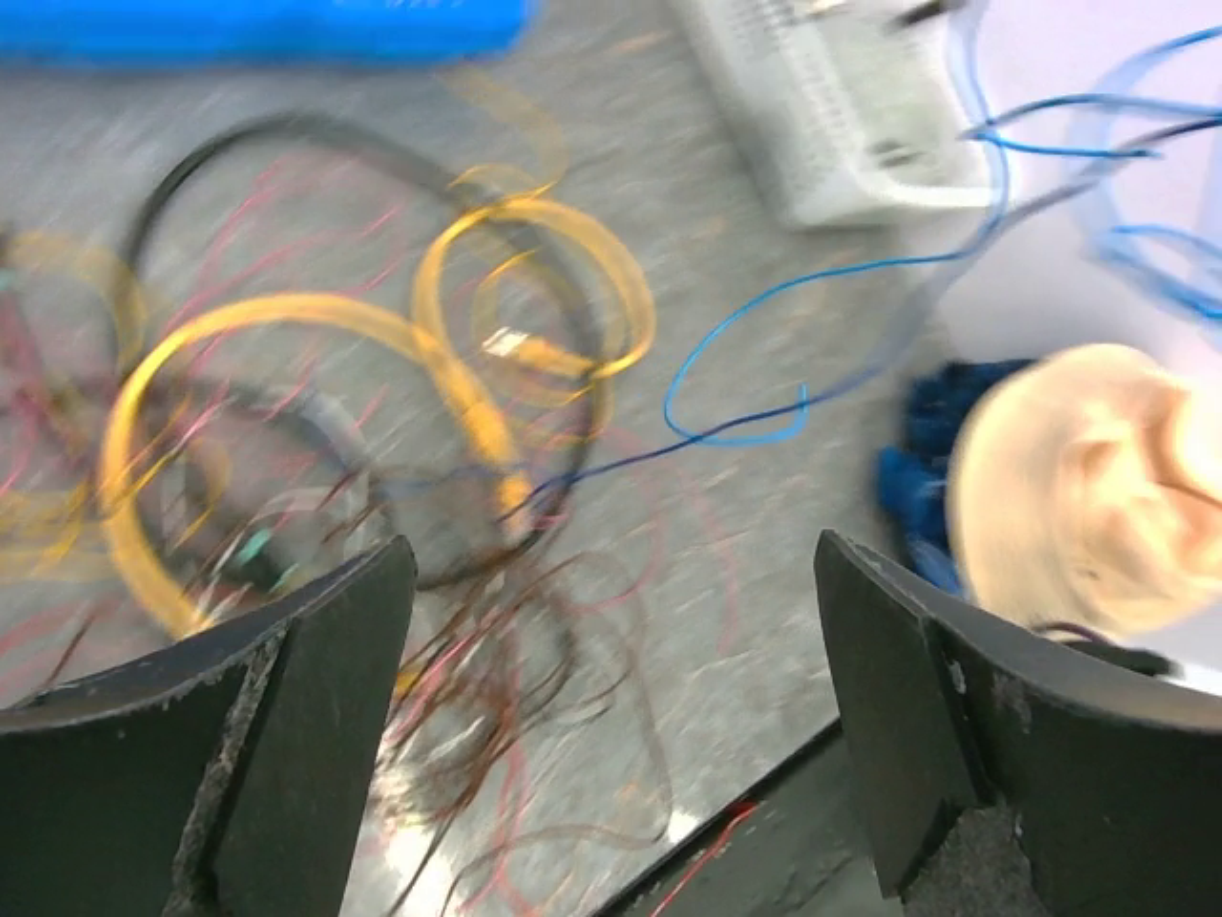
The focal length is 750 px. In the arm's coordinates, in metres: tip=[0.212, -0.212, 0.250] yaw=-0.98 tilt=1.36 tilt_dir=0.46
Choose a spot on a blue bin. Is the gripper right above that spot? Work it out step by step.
Blue bin: pixel (121, 33)
Going straight down, the gripper lands at: (329, 697)
Offset right in the image ≈ -0.152 m
Offset up in the image ≈ 0.280 m
Image right, in the arm's axes = (cos(yaw), sin(yaw)) = (cos(-0.98), sin(-0.98)) = (0.557, -0.830)
Image up, in the arm's axes = (-sin(yaw), cos(yaw)) = (0.830, 0.557)
Move = offset right · image right + offset up · image up = -0.152 · (0.557, -0.830) + 0.280 · (0.830, 0.557) = (0.148, 0.282) m
Target = tip + move = (0.212, -0.212) + (0.148, 0.282) = (0.360, 0.070) m
Distance to move = √(0.148² + 0.282²) = 0.318 m
Lined up (within 0.02 m)? 0.318 ≥ 0.02, so no
